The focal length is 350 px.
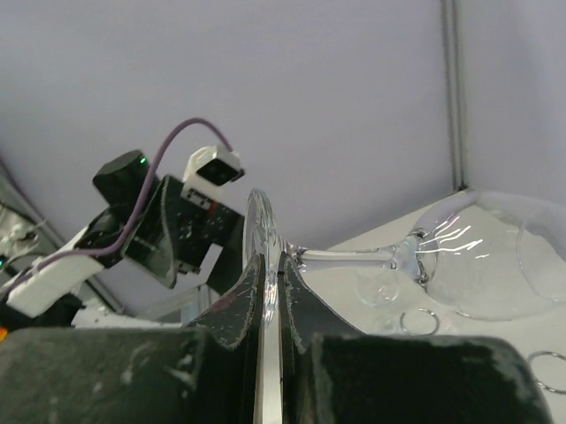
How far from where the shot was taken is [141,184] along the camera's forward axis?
0.428 metres

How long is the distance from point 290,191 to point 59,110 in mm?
530

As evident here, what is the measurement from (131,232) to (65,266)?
0.676 feet

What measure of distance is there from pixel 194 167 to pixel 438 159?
75.6cm

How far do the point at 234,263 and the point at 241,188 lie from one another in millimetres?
456

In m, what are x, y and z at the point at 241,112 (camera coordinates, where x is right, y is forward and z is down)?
(-0.091, 0.765, -0.226)

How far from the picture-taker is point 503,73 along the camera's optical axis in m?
0.692

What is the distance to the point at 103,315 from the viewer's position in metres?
0.632

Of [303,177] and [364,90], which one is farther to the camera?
[303,177]

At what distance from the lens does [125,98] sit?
69.8cm

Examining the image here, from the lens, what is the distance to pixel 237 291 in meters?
0.101

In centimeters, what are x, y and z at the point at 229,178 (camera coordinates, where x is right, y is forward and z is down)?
(-6.6, 42.8, -4.4)

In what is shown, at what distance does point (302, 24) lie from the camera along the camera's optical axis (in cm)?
70.3

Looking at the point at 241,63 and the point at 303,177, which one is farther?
the point at 303,177

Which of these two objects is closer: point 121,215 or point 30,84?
point 121,215

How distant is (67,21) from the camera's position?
61.3cm

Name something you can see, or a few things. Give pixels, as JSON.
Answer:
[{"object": "stem", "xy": [349, 256]}, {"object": "bowl", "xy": [495, 256]}]

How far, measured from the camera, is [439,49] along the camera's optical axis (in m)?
0.791
